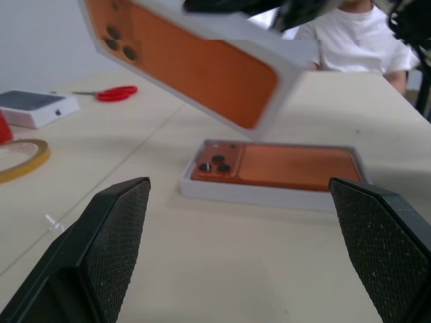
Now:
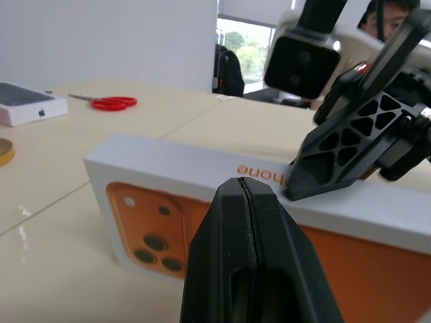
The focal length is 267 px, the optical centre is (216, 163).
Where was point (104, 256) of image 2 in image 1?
[155, 210]
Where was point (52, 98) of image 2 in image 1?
[63, 98]
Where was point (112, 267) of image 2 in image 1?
[163, 216]
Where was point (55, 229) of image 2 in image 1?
hidden
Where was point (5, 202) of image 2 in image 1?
[62, 186]
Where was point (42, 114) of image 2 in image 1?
[58, 113]
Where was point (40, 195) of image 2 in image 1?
[87, 177]
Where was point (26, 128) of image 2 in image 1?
[49, 128]
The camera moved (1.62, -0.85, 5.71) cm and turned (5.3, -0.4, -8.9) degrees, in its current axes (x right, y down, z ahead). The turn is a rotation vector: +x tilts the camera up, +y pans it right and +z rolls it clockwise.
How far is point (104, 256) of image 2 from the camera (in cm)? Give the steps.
Match in image 1: (155, 210)
Lens distortion: small
With the camera's turn undone = (155, 210) rotated by (-5.3, 0.4, 8.9) degrees = (147, 226)
Parallax in x = 147 - 104 = 43 px
Pixels from centre = 147 - 216 = -69 px
Depth = (focal length * move right - pixels from centre * move ahead) / parallax = (267 * 1.62 - (-69) * 5.71) / 43 = (432.54 - (-393.99)) / 43 = 826.53 / 43 = 19.2 cm
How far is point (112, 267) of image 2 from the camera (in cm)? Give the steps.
Match in image 1: (163, 216)
Lens distortion: small
With the camera's turn undone = (163, 216) rotated by (-5.3, 0.4, 8.9) degrees = (154, 233)
Parallax in x = 154 - 112 = 42 px
Pixels from centre = 154 - 216 = -62 px
Depth = (focal length * move right - pixels from centre * move ahead) / parallax = (267 * 1.62 - (-62) * 5.71) / 42 = (432.54 - (-354.02)) / 42 = 786.56 / 42 = 18.7 cm
